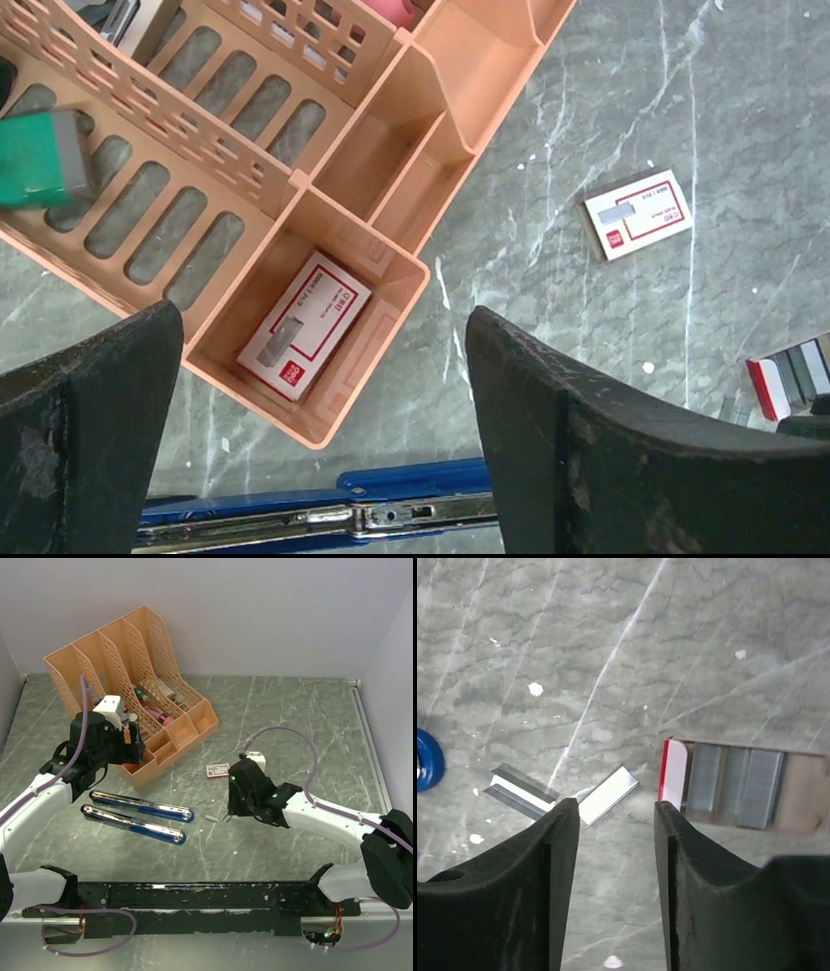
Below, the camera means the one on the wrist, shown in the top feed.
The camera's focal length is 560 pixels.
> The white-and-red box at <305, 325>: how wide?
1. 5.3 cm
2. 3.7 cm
2.
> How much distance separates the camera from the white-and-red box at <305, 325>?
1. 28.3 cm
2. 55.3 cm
1.
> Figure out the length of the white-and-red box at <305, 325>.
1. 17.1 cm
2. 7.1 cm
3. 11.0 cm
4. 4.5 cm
2.
